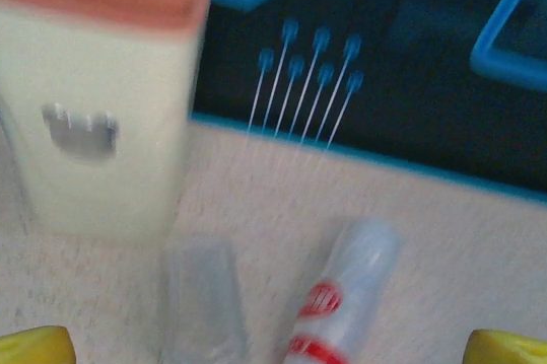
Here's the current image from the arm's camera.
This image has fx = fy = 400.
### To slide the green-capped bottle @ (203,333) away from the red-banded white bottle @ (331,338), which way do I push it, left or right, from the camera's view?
Left.

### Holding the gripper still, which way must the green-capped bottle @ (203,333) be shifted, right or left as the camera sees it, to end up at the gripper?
Right.

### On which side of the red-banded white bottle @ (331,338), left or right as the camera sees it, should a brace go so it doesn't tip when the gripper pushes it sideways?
Right.

